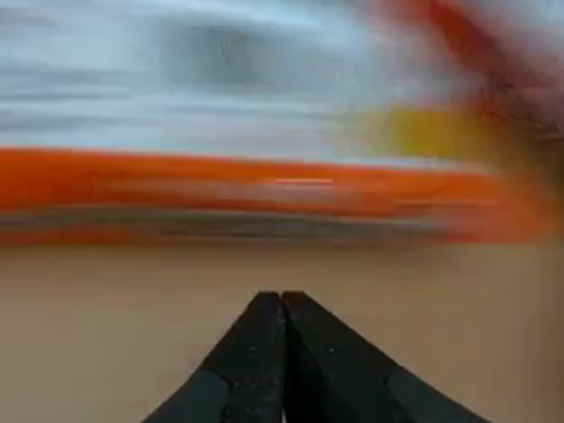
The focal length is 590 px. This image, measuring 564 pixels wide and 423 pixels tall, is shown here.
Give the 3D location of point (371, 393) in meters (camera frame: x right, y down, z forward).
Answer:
(0.010, 0.021, 0.069)

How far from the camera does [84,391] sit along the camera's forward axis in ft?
0.354

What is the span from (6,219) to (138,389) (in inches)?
1.73

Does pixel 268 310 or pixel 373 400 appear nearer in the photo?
pixel 373 400

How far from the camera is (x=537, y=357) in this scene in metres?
0.153

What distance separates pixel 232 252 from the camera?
13.4cm

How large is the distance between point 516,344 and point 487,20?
0.314 ft

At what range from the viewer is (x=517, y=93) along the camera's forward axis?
18.4 cm

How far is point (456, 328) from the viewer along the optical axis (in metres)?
0.149

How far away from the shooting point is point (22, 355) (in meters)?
0.106

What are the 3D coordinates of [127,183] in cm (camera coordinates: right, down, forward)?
(-3.3, -0.6, 12.0)

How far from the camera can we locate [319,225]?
14.1 cm

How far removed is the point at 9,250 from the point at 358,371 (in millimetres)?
78

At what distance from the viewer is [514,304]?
0.160m

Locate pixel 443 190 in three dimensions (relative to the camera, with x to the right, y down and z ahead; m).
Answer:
(0.039, -0.005, 0.148)

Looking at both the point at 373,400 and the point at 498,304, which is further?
the point at 498,304

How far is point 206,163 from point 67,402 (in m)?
0.056

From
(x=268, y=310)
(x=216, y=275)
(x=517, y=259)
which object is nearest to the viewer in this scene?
(x=268, y=310)

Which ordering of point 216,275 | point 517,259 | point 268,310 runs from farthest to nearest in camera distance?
1. point 517,259
2. point 216,275
3. point 268,310

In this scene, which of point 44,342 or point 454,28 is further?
point 454,28

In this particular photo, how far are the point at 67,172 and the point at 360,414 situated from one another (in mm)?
80

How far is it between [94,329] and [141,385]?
0.015 m

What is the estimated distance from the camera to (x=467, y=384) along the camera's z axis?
0.466 ft
